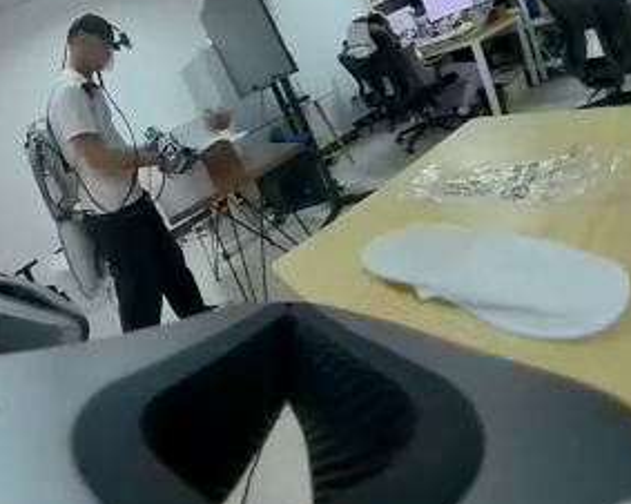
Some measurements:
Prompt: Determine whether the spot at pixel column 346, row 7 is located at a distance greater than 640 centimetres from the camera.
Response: No

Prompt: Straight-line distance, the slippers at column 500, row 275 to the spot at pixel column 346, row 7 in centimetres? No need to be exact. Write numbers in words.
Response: Four hundred eleven centimetres

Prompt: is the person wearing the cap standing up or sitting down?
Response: the person in the cap is standing up.

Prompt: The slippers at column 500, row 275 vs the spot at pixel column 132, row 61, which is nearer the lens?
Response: The slippers at column 500, row 275

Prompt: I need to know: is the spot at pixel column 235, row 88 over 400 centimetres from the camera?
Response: No

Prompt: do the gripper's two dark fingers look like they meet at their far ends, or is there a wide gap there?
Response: they look like they meet

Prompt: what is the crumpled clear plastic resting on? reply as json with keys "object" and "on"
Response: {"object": "crumpled clear plastic", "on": "light wooden table"}

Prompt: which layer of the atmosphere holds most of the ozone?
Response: the stratosphere

